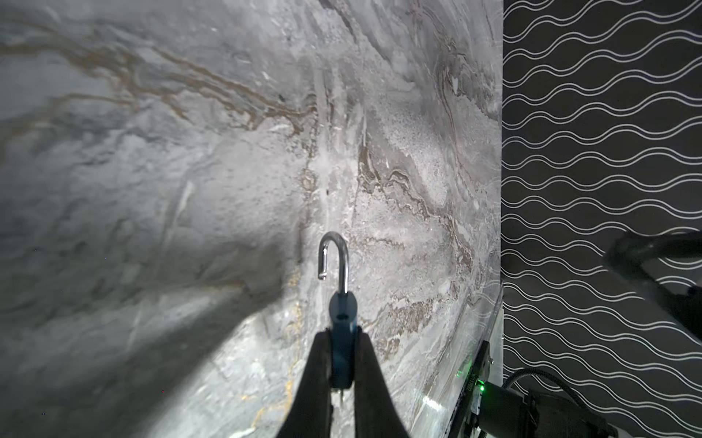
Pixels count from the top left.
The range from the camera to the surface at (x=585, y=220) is 47.9 cm.
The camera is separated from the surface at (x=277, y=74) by 10.8 cm.
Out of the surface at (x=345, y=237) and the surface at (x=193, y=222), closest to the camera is the surface at (x=193, y=222).
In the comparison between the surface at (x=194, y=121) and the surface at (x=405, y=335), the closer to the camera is the surface at (x=194, y=121).
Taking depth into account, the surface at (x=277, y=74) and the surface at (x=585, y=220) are 62.8 cm apart.
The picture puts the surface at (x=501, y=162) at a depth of 50.8 cm.
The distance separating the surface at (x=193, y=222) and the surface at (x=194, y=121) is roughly 3.2 cm.
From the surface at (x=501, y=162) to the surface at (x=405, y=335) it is 44.2 cm.
